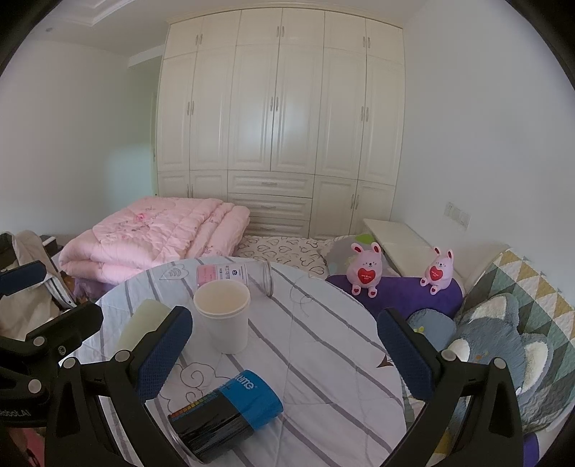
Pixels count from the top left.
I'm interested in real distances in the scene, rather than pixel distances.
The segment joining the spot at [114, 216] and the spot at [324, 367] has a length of sixty inches.
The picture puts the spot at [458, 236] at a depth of thirty-eight inches.
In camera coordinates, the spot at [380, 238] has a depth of fifty-two inches.
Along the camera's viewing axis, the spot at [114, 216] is forty-five inches out.
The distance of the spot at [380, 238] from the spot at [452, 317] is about thirty inches.
